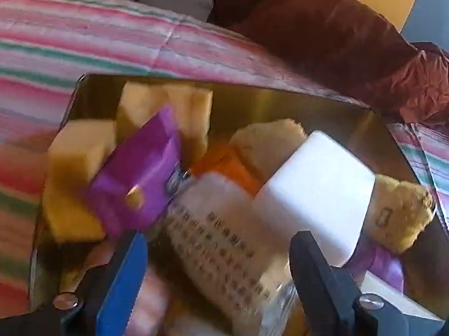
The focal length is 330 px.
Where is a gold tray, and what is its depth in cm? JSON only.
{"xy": [225, 90], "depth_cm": 26.9}
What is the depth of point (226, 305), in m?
0.160
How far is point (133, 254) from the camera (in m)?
0.104
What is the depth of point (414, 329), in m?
0.067
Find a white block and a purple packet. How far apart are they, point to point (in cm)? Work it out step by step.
White block: pixel (316, 198), depth ≈ 16.7 cm
Purple packet: pixel (144, 181), depth ≈ 15.6 cm
Difference across the image ≈ 8.7 cm
Depth difference = 16.7 − 15.6 = 1.1 cm
Distance = √(difference across the image² + depth difference²) = √(8.7² + 1.1²) = 8.8 cm
